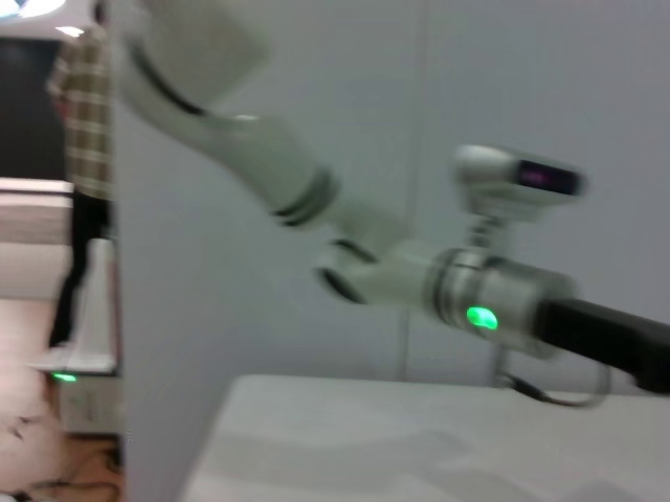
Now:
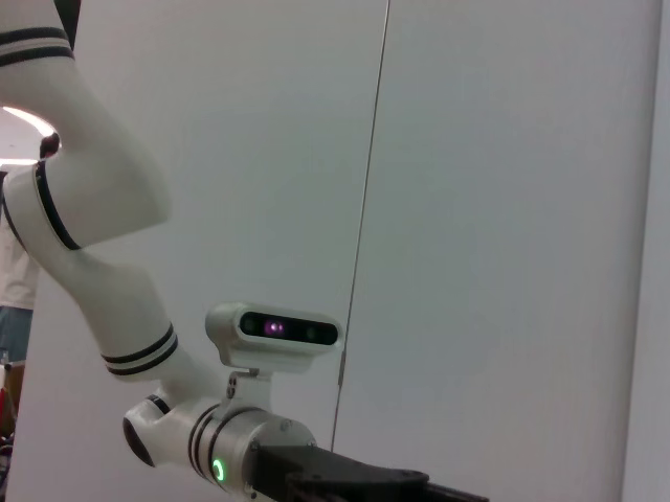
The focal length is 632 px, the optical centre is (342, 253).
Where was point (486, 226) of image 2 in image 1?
[554, 82]
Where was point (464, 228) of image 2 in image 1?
[529, 86]
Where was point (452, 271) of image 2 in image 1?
[516, 135]
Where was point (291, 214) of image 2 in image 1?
[342, 85]
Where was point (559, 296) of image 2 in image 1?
[635, 154]
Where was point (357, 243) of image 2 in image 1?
[412, 111]
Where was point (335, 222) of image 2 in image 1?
[388, 90]
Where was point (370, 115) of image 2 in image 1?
out of view
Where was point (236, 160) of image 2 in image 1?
[280, 29]
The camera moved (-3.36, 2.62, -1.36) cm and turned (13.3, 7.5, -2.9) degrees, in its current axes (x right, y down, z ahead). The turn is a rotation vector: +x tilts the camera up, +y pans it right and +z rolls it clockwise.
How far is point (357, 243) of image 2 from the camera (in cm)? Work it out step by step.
Match in image 1: (412, 111)
Lens distortion: small
With the camera's turn undone = (412, 111) rotated by (-13.3, -7.5, 2.9) degrees = (331, 262)
Parallax in x = 331 - 357 = -26 px
Pixels from centre = 331 - 342 = -11 px
Depth = (focal length * move right - pixels from centre * move ahead) / parallax = (632 * (-3.36) - (-11) * (-1.36)) / (-26) = (-2123.52 - 14.96) / (-26) = -2138.48 / (-26) = 82.2 cm
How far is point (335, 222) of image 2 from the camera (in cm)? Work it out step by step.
Match in image 1: (388, 90)
Lens distortion: small
With the camera's turn undone = (388, 90) rotated by (-13.3, -7.5, 2.9) degrees = (309, 241)
Parallax in x = 309 - 335 = -26 px
Pixels from centre = 309 - 342 = -33 px
Depth = (focal length * move right - pixels from centre * move ahead) / parallax = (632 * (-3.36) - (-33) * (-1.36)) / (-26) = (-2123.52 - 44.88) / (-26) = -2168.4 / (-26) = 83.4 cm
